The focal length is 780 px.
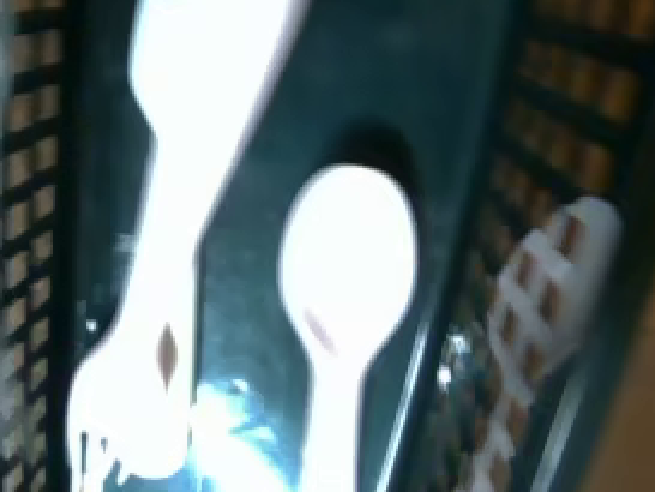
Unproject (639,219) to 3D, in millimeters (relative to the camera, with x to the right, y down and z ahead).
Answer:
(44, -4, 118)

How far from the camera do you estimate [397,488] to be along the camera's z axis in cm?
22.6

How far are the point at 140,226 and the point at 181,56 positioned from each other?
46 millimetres

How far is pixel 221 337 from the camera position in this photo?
0.218 m

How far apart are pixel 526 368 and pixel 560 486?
0.075 ft

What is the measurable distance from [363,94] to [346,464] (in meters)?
0.104

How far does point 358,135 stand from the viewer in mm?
199

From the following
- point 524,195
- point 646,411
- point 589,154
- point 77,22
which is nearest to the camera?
point 589,154

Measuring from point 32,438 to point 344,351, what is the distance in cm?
8.8

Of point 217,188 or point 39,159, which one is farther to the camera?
point 217,188

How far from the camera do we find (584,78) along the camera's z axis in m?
0.143

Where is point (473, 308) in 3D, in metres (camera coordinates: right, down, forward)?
(0.034, 0.015, 0.187)

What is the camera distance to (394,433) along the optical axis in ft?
0.741

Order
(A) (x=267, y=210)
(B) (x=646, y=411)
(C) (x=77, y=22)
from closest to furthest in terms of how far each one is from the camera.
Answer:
(C) (x=77, y=22) < (A) (x=267, y=210) < (B) (x=646, y=411)

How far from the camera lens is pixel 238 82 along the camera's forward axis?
0.634 ft

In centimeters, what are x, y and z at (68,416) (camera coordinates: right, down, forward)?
(-7.8, 5.1, 22.3)

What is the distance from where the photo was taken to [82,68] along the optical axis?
0.193 meters

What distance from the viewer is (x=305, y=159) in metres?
0.202

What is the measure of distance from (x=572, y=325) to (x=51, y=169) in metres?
0.124

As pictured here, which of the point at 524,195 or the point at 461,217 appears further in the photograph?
the point at 461,217

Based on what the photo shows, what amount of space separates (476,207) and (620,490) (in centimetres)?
10.4

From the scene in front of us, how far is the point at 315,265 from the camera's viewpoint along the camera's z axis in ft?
0.659
